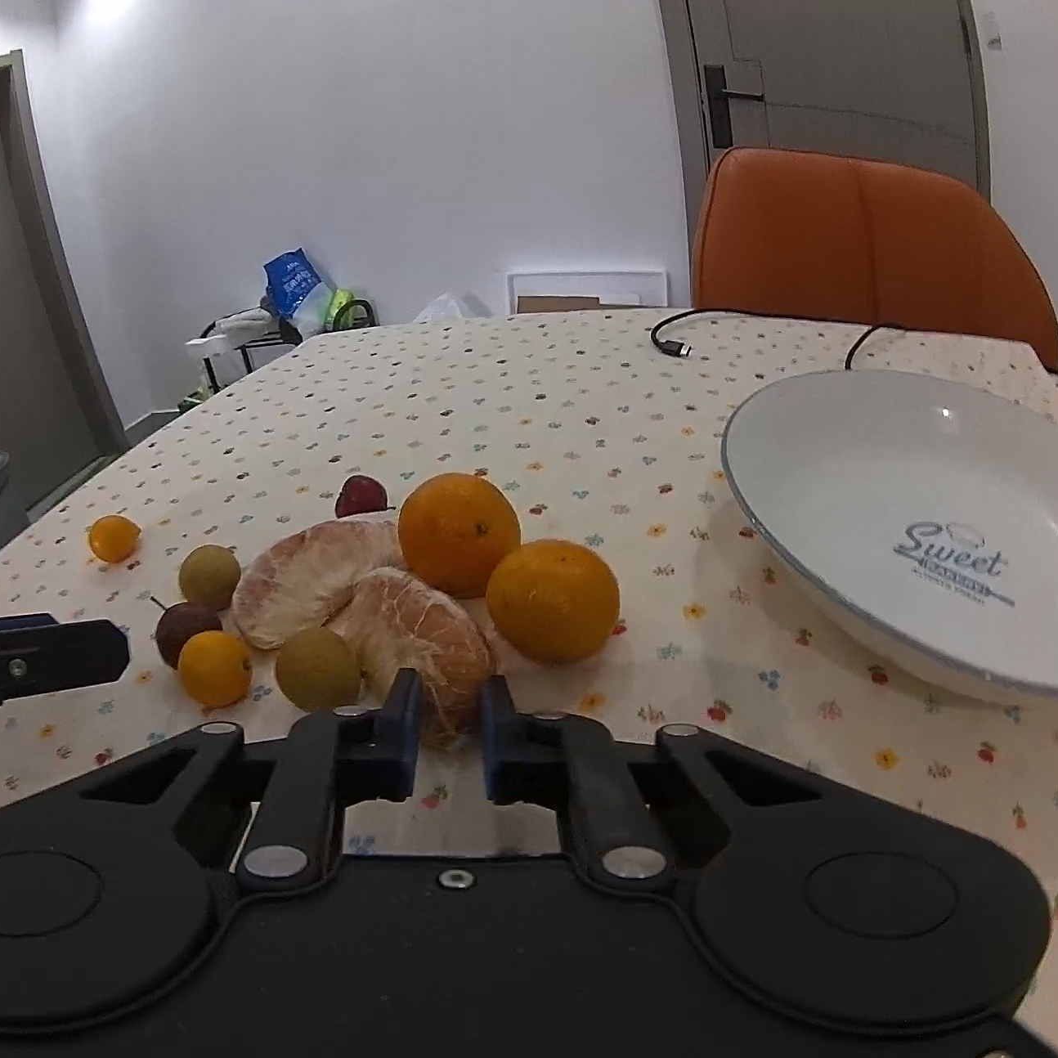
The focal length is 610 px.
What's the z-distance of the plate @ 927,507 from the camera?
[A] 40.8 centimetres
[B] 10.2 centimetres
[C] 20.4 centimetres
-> C
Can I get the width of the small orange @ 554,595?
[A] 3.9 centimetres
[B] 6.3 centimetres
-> A
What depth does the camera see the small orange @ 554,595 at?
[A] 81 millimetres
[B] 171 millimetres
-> B
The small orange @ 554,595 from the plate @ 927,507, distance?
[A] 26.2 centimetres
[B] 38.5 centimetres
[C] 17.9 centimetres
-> C
